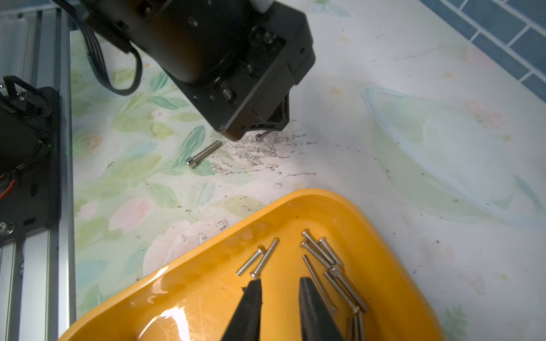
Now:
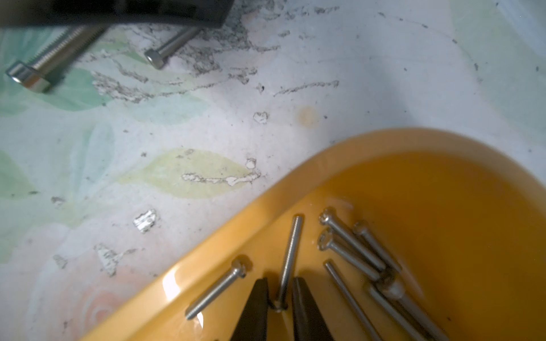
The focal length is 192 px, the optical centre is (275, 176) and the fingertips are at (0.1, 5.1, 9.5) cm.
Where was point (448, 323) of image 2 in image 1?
[369, 300]
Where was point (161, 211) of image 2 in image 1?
[229, 221]
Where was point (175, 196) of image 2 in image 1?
[236, 215]
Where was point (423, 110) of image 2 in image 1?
[354, 188]
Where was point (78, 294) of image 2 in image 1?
[186, 252]
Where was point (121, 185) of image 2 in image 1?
[214, 208]
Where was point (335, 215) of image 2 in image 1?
[309, 232]
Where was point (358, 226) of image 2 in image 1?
[319, 240]
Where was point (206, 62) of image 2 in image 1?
[257, 161]
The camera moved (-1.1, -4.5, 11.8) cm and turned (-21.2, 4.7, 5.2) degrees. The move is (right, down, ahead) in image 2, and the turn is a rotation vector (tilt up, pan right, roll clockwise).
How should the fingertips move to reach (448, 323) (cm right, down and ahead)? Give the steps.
In image 1: (369, 300)
Lens distortion: small
With the camera's turn undone = (369, 300) rotated by (21.2, -4.7, -5.2) degrees = (345, 207)
Parallax in y = 207 - 323 = -116 px
Pixels from centre = 207 - 176 = 31 px
Depth = (focal length × move down - pixels from centre × move ahead) / parallax = (192 × (-4.5) - 31 × 11.8) / (-116) = (-864 - 365.8) / (-116) = -1229.8 / (-116) = 10.6 cm
Right of the camera ≈ 9.6 cm
Down from the camera ≈ 7.6 cm
Offset = (right, down, depth) - fingertips = (9.6, 7.6, 10.6) - (0.1, 5.1, 9.5) = (9.5, 2.5, 1.1) cm
Would the fingertips close on that exact spot? no
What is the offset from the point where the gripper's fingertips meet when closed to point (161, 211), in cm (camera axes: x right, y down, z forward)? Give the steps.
In image 1: (229, 221)
Lens distortion: small
With the camera's turn undone = (229, 221) rotated by (21.2, -4.7, -5.2) degrees = (214, 154)
Parallax in y = 154 - 211 = -57 px
Pixels from centre = 154 - 176 = -22 px
Depth = (focal length × move down - pixels from centre × move ahead) / parallax = (192 × (-4.5) - (-22) × 11.8) / (-57) = (-864 - (-259.6)) / (-57) = -604.4 / (-57) = 10.6 cm
Right of the camera = (x - centre x) × depth / focal length = (161 - 275) × 10.6 / 192 = -6.3 cm
Down from the camera = (y - centre y) × depth / focal length = (211 - 176) × 10.6 / 192 = 1.9 cm
Offset = (right, down, depth) - fingertips = (-6.3, 1.9, 10.6) - (0.1, 5.1, 9.5) = (-6.4, -3.2, 1.1) cm
Would the fingertips close on that exact spot? no
